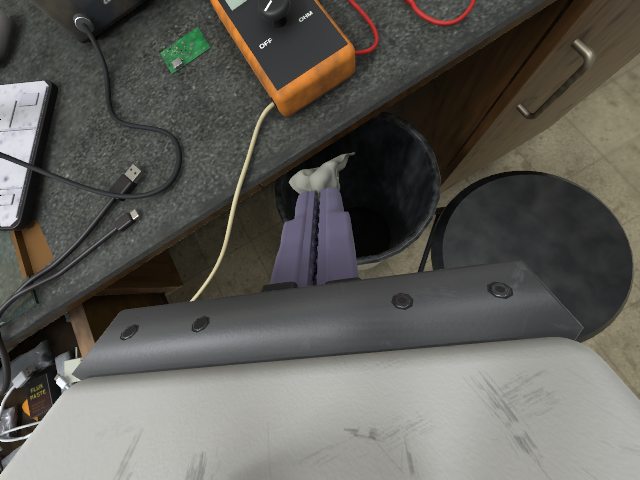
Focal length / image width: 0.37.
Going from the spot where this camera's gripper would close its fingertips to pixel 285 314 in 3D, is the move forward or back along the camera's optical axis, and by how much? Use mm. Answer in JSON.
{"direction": "back", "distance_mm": 89}

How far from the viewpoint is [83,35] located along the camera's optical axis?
25.8cm

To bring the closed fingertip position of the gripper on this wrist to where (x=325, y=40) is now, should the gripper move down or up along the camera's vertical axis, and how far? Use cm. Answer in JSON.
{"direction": "up", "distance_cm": 12.8}

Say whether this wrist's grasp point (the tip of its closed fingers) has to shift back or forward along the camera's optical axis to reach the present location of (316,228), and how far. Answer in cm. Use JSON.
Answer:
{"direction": "back", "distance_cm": 2.7}

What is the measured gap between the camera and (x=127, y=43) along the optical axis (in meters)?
0.26

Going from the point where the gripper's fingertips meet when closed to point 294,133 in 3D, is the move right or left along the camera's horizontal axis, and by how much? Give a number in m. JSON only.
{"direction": "left", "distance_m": 0.022}

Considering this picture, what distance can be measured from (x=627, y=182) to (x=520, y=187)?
745 mm

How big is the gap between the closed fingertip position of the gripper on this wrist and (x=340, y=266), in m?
0.07

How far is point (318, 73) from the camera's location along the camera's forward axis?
0.630ft

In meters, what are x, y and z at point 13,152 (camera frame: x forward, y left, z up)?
(0.249, 0.297, 0.085)

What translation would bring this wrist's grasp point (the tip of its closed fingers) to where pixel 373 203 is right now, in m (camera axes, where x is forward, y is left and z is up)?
(0.700, -0.177, 0.100)

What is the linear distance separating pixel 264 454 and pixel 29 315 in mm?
315

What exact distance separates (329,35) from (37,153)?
29.4cm

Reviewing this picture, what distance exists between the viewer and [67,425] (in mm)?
51

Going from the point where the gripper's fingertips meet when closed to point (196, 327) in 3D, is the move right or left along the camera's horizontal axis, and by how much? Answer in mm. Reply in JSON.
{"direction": "left", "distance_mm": 32}

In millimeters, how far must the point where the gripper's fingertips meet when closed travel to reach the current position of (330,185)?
13

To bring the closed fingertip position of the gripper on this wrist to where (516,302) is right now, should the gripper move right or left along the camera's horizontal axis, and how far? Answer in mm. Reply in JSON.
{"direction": "right", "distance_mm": 40}

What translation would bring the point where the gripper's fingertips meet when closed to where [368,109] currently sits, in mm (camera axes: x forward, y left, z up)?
(59, -39, 86)

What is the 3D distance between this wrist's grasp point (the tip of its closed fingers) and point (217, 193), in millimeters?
112

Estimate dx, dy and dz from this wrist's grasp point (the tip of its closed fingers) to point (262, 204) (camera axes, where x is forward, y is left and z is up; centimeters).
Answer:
(88.3, 23.2, 12.2)
